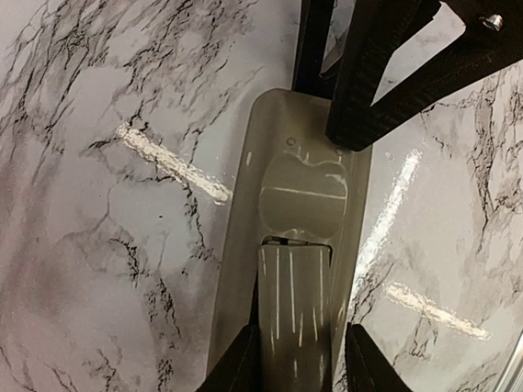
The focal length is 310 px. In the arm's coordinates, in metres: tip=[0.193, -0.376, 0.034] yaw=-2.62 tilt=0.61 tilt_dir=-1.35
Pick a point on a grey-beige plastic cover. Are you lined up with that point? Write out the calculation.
Grey-beige plastic cover: pixel (301, 187)
Going straight down, the gripper lands at: (303, 339)
Error right in the picture ≈ 0.000 m
Error up in the picture ≈ 0.051 m
Picture right, in the arm's axes = (cos(yaw), sin(yaw)) = (cos(-2.62), sin(-2.62)) = (-0.867, -0.498)
Picture up, in the arm's axes = (-sin(yaw), cos(yaw)) = (0.498, -0.867)
Move = error right * picture right + error up * picture up = 0.000 * (-0.867, -0.498) + 0.051 * (0.498, -0.867) = (0.025, -0.044) m
New position = tip + move = (0.193, -0.376) + (0.025, -0.044) = (0.218, -0.420) m
Distance to move = sqrt(0.025^2 + (-0.044)^2) = 0.051 m
Lined up (within 0.02 m)? 0.051 >= 0.02, so no
